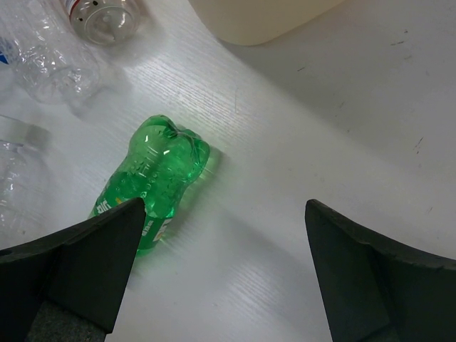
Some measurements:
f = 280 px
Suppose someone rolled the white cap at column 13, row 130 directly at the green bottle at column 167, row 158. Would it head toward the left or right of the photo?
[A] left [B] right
[B] right
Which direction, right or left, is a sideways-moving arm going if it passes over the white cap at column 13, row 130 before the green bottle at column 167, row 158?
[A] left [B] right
[B] right
